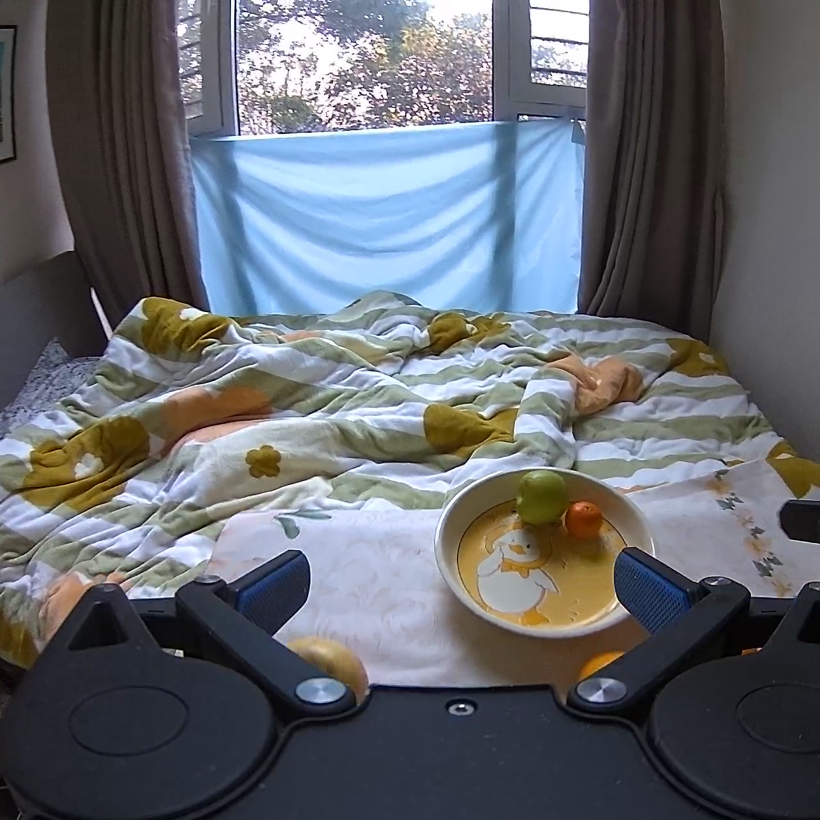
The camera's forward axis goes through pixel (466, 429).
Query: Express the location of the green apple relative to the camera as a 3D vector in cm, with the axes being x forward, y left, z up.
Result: [42.7, -7.2, -4.1]
